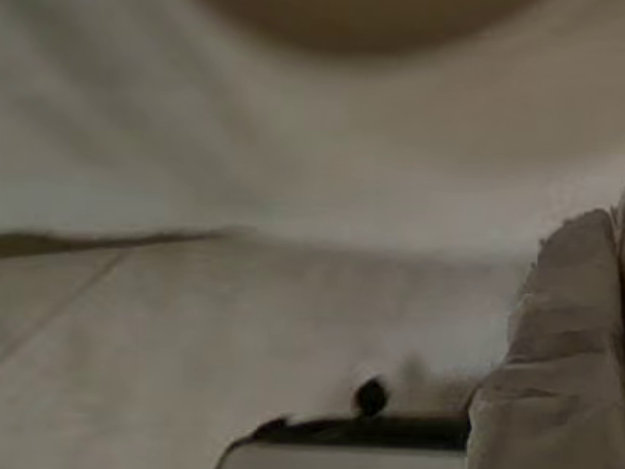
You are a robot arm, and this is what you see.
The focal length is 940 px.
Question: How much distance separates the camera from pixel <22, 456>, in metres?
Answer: around 1.27 metres

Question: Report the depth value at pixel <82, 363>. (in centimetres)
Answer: around 116 centimetres

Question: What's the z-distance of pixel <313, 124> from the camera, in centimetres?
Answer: around 25 centimetres

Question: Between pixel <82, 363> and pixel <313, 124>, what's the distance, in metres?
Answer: around 0.96 metres

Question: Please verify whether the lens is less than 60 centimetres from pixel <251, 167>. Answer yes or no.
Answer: yes

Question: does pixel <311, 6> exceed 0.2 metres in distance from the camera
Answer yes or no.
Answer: yes

